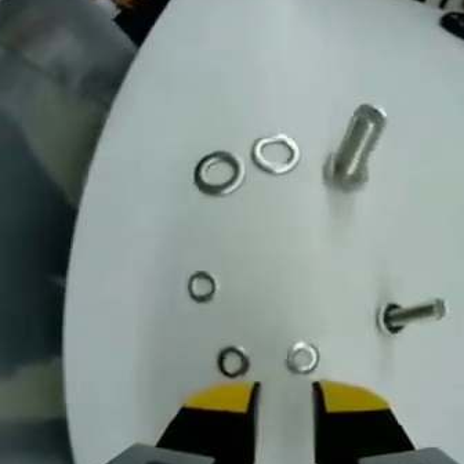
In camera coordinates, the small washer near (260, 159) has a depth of 20.3 cm.
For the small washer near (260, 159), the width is 3.5 cm.
